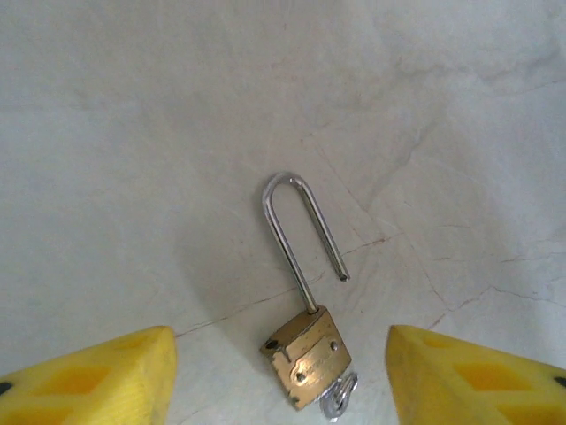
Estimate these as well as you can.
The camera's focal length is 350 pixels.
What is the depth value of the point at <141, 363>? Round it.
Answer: The depth is 0.07 m.
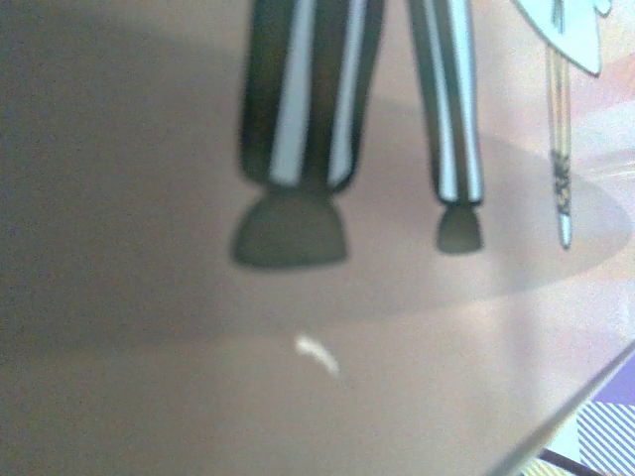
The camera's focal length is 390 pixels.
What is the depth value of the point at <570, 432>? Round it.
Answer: The depth is 0.55 m.
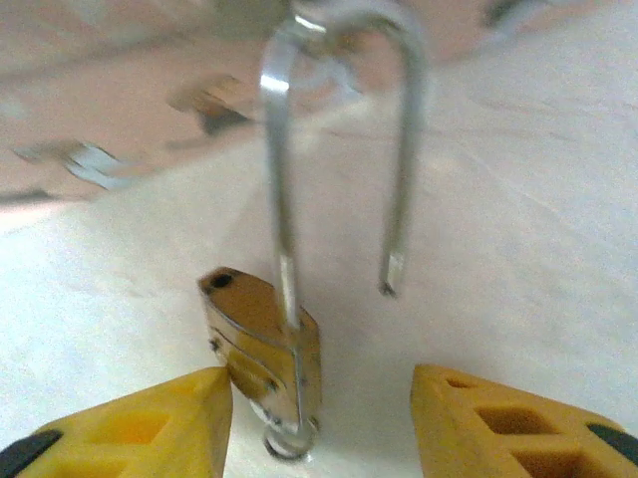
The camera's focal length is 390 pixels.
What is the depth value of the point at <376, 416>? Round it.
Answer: The depth is 0.10 m.
